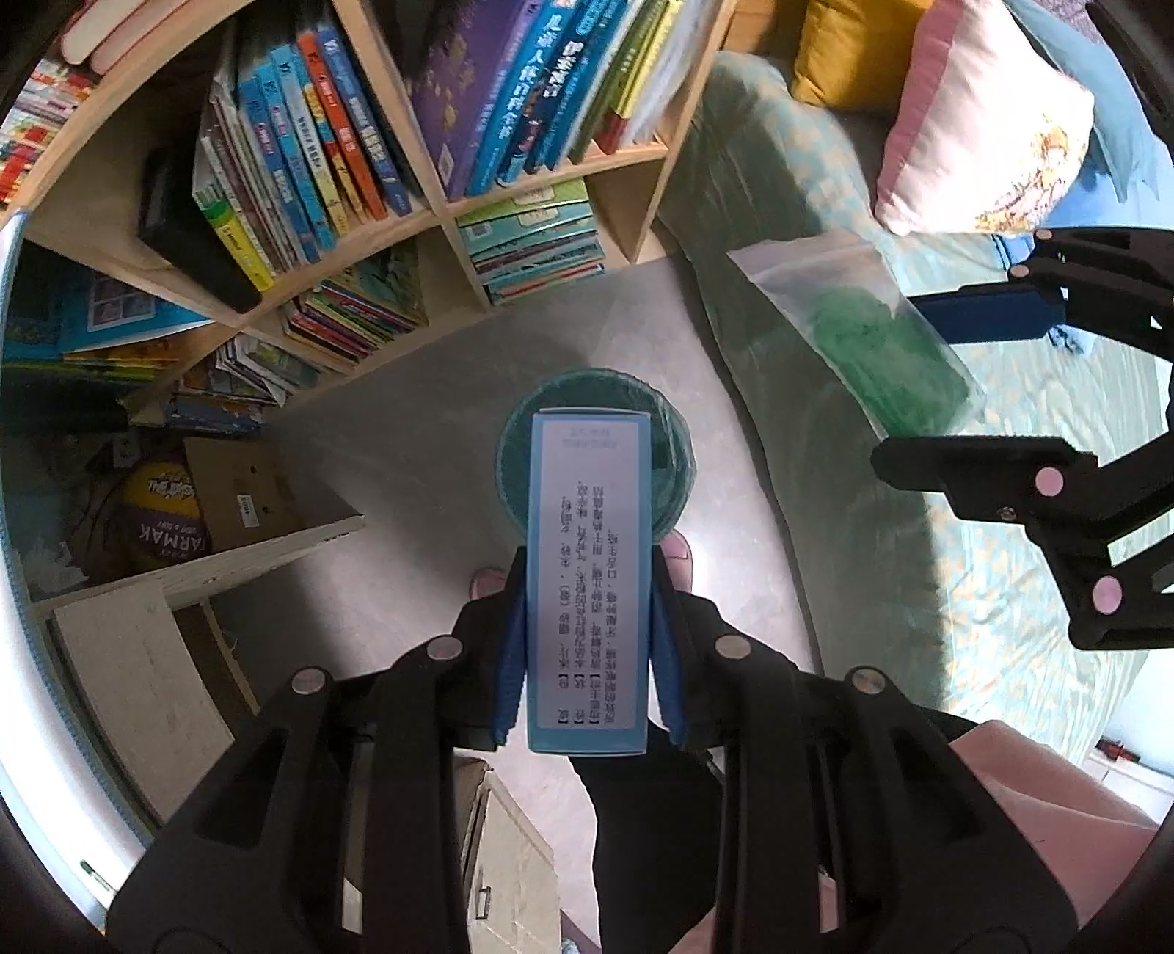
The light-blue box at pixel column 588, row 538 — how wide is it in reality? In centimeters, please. Around 2.7 cm across.
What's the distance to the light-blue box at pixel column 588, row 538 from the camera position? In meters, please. Looks like 0.097 m.
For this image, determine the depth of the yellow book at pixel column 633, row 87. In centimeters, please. It's about 33.2 cm away.
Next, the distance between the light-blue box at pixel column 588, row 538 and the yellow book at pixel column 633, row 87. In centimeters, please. Estimated: 44.9 cm.
